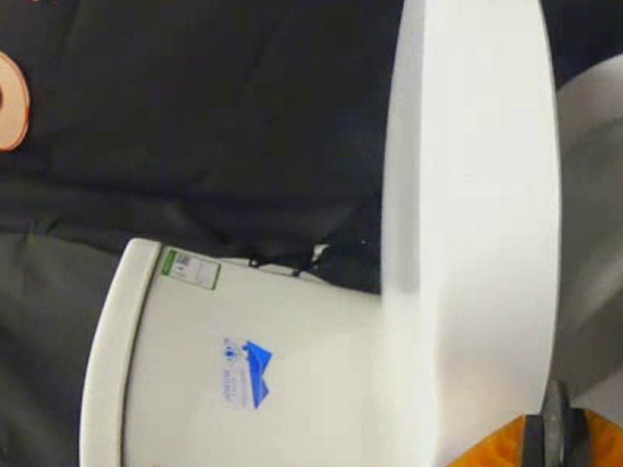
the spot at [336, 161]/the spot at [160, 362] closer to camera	The spot at [160, 362].
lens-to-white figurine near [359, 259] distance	Not in view.
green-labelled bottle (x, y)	Not in the image.
